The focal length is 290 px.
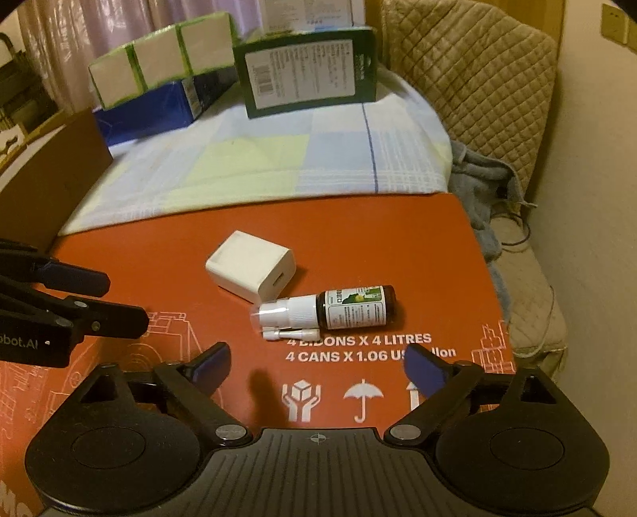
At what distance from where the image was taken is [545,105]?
1.521 ft

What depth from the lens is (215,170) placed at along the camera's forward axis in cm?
33.6

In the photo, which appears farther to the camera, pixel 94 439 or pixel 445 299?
pixel 445 299

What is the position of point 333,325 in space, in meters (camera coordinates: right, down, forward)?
(0.010, 0.031, 0.186)

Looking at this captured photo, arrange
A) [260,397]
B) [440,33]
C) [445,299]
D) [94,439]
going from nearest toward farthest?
[94,439] < [260,397] < [445,299] < [440,33]

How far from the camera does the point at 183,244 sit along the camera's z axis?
0.265 metres

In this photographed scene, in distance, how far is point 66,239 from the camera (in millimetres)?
305

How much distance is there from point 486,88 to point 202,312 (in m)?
0.694

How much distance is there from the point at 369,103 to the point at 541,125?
47.7 centimetres

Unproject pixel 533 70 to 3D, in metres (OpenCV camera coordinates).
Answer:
(0.480, -0.456, 0.412)

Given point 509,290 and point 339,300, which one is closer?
point 339,300

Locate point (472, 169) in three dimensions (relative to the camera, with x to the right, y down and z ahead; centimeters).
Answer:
(36.4, -25.0, 60.8)

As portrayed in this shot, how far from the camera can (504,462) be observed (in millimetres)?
41

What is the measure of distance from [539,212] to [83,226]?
3.237 ft

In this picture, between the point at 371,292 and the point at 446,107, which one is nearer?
the point at 371,292

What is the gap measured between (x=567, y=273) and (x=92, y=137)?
1031mm

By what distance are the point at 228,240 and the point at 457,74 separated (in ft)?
1.943

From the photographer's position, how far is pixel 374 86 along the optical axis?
0.398 metres

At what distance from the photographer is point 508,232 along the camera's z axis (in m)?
0.663

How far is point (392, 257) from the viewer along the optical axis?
0.232 meters

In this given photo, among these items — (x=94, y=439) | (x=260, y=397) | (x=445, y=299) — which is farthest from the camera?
(x=445, y=299)

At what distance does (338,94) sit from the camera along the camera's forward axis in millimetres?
406

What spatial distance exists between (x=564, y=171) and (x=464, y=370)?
2.567ft
